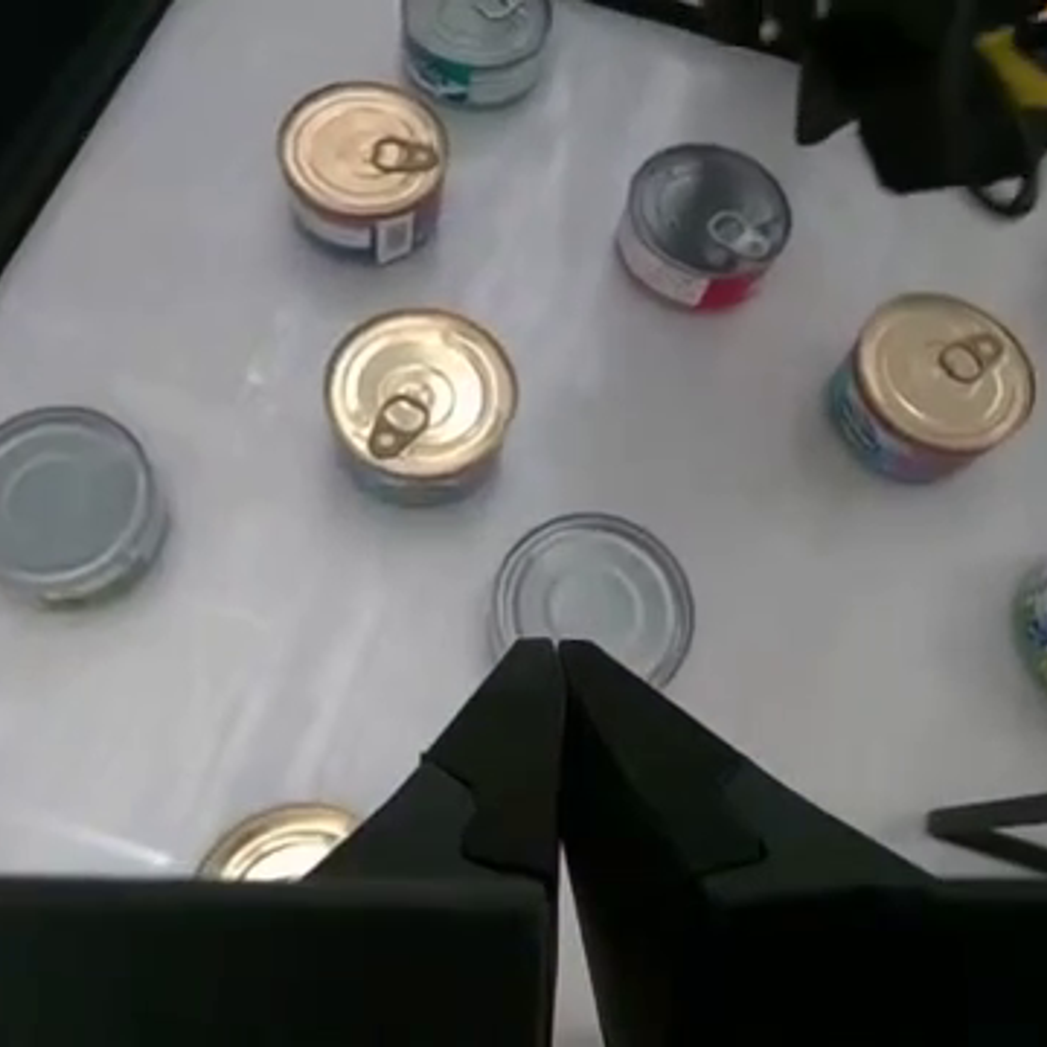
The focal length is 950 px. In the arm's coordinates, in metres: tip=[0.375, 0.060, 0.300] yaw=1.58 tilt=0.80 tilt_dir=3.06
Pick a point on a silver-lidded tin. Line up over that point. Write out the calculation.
Silver-lidded tin: pixel (594, 594)
Spot straight below the gripper: (426, 903)
Offset right in the image ≈ 0.067 m
Offset up in the image ≈ 0.120 m
Image right, in the arm's axes = (cos(yaw), sin(yaw)) = (cos(1.58), sin(1.58)) = (-0.009, 1.000)
Image up, in the arm's axes = (-sin(yaw), cos(yaw)) = (-1.000, -0.009)
Move = offset right × image right + offset up × image up = 0.067 × (-0.009, 1.000) + 0.120 × (-1.000, -0.009) = (-0.121, 0.066) m
Target = tip + move = (0.375, 0.060) + (-0.121, 0.066) = (0.254, 0.126) m
Distance to move = √((-0.121)² + 0.066²) = 0.138 m
Already lined up (within 0.02 m)? 0.138 ≥ 0.02, so no
